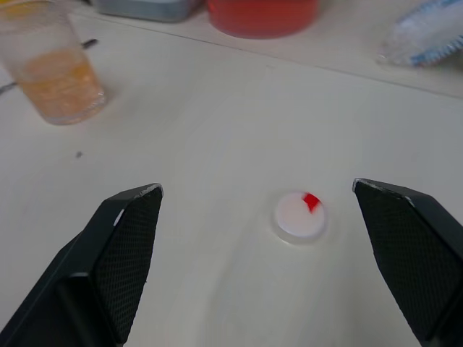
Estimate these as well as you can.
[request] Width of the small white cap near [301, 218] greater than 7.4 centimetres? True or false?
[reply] false
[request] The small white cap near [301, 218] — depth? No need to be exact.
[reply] about 19 centimetres
